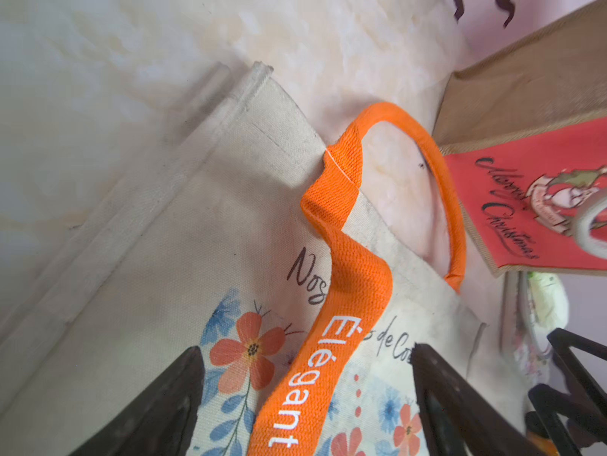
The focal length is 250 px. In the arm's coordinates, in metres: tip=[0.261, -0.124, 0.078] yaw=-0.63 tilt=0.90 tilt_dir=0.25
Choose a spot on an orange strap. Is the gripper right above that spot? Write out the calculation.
Orange strap: pixel (288, 428)
Spot straight below the gripper: (245, 335)
Error right in the image ≈ 0.021 m
Error up in the image ≈ -0.044 m
Image right, in the arm's axes = (cos(yaw), sin(yaw)) = (cos(-0.63), sin(-0.63)) = (0.808, -0.589)
Image up, in the arm's axes = (-sin(yaw), cos(yaw)) = (0.589, 0.808)
Move = error right × image right + error up × image up = 0.021 × (0.808, -0.589) + (-0.044) × (0.589, 0.808) = (-0.009, -0.048) m
Goal = tip + move = (0.261, -0.124) + (-0.009, -0.048) = (0.252, -0.172) m
Length of the move = √((-0.009)² + (-0.048)²) = 0.049 m
Lined up (within 0.02 m)? 0.049 ≥ 0.02, so no
